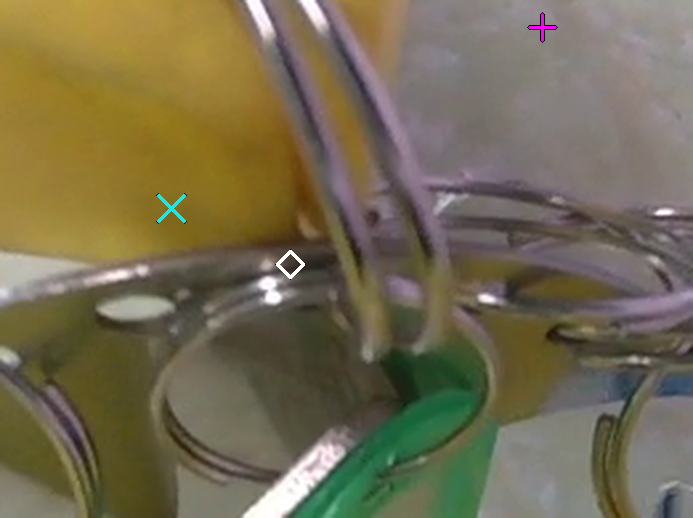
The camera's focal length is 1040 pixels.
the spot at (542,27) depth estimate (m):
0.332
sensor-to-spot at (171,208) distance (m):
0.049
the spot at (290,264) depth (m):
0.053
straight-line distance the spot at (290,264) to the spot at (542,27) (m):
0.297
